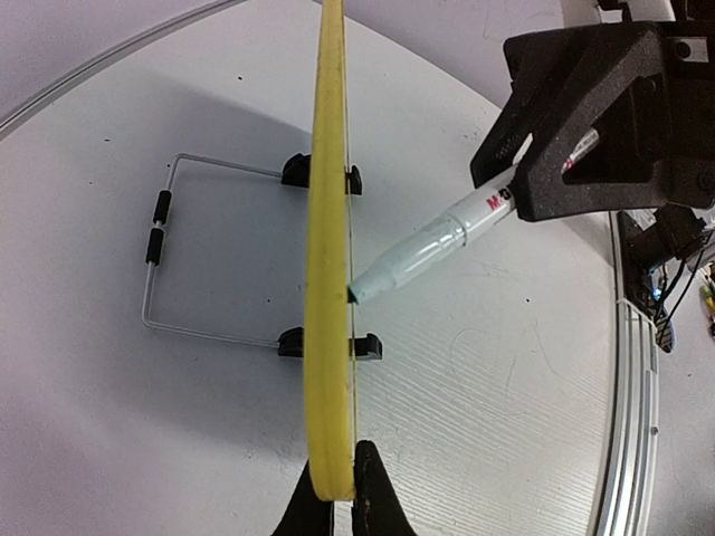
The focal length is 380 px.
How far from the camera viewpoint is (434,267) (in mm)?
348

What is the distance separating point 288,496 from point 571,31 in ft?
0.948

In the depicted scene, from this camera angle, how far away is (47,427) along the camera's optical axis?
17.6 cm

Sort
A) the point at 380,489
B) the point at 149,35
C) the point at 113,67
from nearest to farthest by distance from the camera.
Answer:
the point at 380,489 < the point at 113,67 < the point at 149,35

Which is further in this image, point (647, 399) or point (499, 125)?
point (647, 399)

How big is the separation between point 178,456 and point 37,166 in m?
0.275

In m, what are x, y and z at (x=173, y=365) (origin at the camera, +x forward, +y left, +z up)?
(0.230, 0.116, -0.070)

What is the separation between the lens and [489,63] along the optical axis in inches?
21.85

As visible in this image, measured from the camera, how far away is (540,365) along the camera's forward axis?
1.102 feet

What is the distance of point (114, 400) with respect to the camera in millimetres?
204

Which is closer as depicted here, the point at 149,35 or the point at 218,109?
the point at 218,109

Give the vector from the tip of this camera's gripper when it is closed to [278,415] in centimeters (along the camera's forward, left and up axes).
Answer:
(14.5, 4.7, -5.2)

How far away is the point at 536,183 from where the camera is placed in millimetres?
87

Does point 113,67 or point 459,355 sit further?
point 113,67

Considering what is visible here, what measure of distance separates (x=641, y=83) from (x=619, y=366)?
1.370 ft

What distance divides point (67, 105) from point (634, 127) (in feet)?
1.479

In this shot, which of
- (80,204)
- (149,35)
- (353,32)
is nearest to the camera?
(80,204)

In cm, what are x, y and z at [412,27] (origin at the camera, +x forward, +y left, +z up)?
(56.1, -11.1, 39.9)

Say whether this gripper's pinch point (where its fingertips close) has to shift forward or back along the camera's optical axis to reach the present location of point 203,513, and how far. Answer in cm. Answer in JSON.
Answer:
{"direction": "forward", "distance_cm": 9.6}

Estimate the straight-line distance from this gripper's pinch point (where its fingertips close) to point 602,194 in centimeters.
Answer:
10.6

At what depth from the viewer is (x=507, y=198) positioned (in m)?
0.090

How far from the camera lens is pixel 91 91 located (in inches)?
12.39

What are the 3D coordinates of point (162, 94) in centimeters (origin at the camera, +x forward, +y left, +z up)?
(34.3, 19.6, 17.6)

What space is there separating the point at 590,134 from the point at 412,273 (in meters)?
0.089

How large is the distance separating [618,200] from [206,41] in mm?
490

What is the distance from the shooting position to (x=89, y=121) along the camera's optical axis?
297 mm

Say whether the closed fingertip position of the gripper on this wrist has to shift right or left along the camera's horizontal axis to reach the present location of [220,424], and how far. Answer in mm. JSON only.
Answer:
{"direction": "left", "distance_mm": 83}
